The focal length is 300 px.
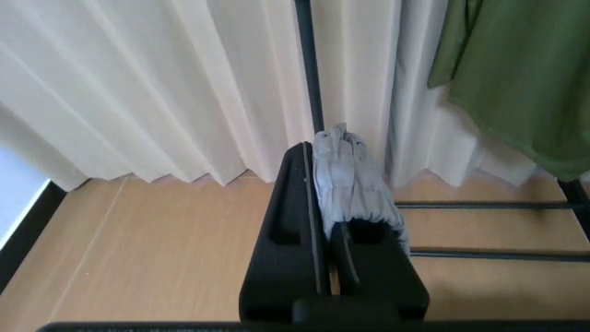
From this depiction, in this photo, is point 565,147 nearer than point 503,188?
Yes

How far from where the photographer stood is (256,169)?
3.597ft

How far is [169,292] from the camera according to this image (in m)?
1.003

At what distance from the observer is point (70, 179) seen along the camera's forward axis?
1283 mm

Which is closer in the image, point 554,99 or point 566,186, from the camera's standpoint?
point 554,99

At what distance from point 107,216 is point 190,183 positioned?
0.368 metres

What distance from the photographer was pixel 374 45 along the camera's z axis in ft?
2.057

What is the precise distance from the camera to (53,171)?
1.219 metres

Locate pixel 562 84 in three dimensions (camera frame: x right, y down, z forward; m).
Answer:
(0.434, -0.129, 0.472)

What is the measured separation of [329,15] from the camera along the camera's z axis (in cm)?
63.9

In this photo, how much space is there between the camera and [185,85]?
0.828 meters

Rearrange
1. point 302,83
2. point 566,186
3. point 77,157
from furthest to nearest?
1. point 77,157
2. point 566,186
3. point 302,83

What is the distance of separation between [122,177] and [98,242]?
0.297 metres

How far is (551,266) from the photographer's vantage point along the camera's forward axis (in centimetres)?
80.6

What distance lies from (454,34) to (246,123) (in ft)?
1.795

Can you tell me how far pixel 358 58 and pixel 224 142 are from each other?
0.542 m

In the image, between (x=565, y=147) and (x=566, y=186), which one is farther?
(x=566, y=186)

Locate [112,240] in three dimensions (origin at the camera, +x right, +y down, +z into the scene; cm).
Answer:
(-69.0, 29.1, 116.8)

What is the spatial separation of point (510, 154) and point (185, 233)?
1088 mm

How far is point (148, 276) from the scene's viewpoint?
105.4 centimetres

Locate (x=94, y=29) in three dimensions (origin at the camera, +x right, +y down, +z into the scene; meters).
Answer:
(-0.463, -0.324, 0.711)

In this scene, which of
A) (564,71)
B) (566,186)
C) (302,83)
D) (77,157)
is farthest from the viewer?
(77,157)

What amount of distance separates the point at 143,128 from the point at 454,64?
2.915 feet
